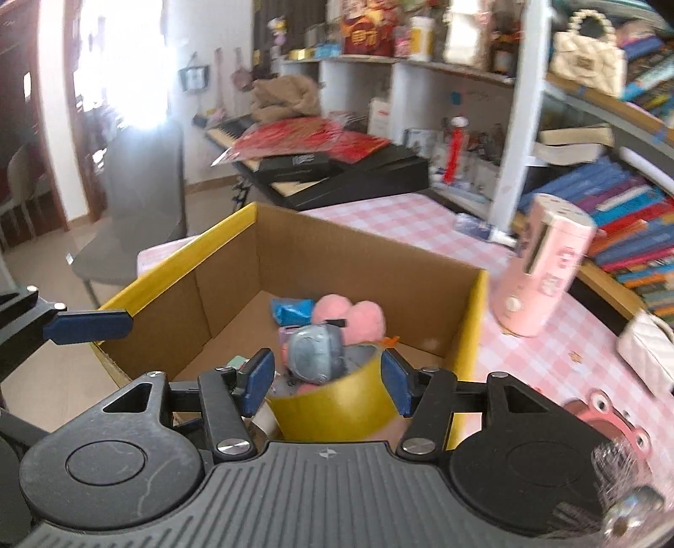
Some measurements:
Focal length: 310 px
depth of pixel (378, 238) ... 10.8 in
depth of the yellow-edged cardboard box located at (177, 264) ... 9.5 in
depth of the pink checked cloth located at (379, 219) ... 22.0 in
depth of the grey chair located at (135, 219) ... 45.0 in
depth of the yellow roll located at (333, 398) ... 6.8 in
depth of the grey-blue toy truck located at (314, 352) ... 7.4 in
